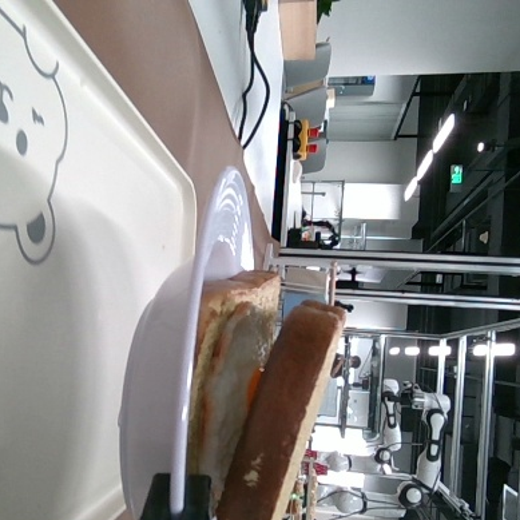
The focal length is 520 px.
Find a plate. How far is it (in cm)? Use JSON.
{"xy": [157, 393], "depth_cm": 15.8}
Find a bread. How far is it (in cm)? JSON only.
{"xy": [281, 420], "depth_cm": 17.9}
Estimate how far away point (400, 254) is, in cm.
139.9
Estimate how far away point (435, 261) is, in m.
1.377
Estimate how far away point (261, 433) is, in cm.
18.1
